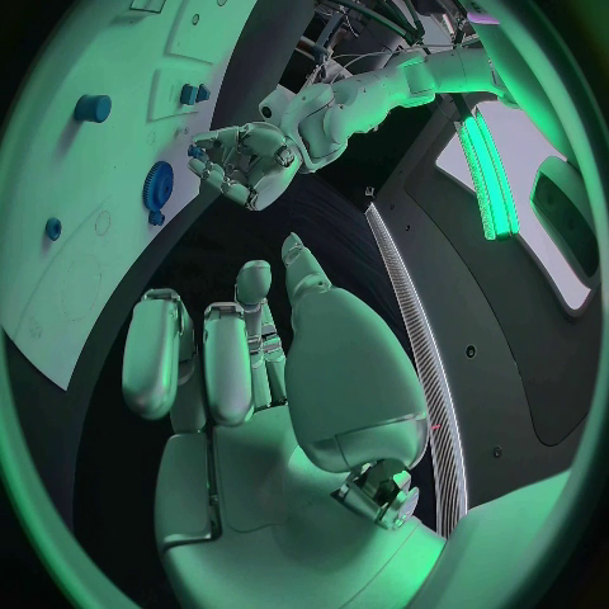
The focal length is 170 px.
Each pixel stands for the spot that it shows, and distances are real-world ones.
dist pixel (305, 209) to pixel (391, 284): 1.30 meters
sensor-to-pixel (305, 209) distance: 1.59 meters
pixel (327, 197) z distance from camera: 2.17 meters
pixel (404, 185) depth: 2.10 meters
